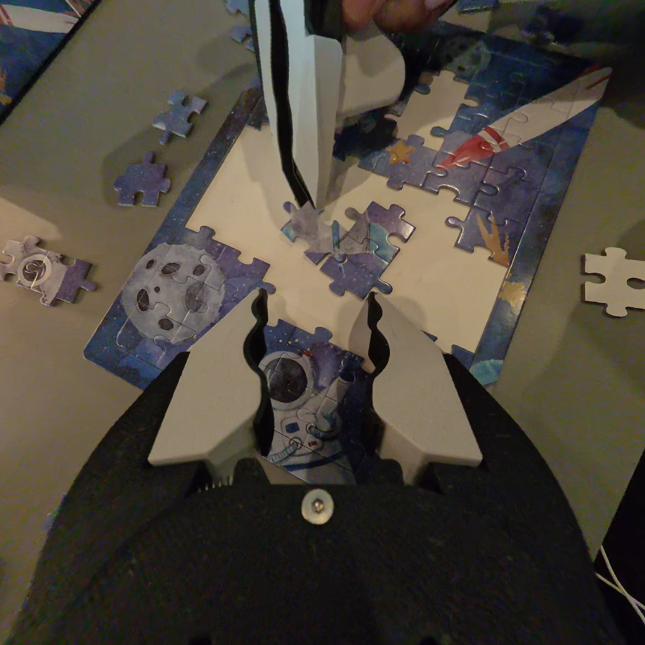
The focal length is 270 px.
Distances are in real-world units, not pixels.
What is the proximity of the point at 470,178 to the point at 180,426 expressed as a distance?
194 mm

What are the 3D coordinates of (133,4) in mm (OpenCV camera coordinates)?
(-147, -247, 211)

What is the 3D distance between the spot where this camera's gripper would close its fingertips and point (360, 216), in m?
0.056

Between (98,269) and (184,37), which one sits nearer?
(98,269)

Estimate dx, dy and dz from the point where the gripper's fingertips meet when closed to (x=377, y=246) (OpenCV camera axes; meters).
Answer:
(0.032, -0.031, 0.007)

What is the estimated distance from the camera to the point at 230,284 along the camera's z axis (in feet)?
0.530

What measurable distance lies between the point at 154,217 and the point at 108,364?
0.311 ft

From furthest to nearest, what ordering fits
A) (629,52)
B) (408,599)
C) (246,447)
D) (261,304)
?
(629,52) → (261,304) → (246,447) → (408,599)

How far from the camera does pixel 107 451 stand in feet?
0.206

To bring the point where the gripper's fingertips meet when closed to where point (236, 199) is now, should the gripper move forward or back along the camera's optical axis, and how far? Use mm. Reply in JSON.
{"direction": "forward", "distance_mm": 20}

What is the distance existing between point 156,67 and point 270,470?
0.934 feet

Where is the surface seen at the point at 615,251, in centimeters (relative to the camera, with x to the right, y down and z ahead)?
(16.1, -3.9, 14.9)

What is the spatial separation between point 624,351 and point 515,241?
78 mm

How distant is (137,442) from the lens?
6.5 cm

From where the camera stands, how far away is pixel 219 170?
0.581ft

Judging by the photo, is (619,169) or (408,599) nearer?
(408,599)

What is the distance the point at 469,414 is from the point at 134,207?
8.55 inches

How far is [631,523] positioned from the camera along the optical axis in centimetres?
12.6

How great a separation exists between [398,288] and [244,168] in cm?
12.6

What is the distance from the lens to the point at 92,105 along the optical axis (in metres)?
0.194

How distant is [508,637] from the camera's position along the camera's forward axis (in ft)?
0.121

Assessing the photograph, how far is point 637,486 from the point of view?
12.9 cm

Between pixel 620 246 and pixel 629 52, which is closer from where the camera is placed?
pixel 620 246

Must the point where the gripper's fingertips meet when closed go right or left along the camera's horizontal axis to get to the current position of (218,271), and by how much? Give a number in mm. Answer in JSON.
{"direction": "left", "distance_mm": 63}

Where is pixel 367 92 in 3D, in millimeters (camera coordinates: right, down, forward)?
(22, -109, 129)

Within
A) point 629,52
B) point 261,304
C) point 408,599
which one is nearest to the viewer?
point 408,599

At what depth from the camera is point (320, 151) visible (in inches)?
5.02
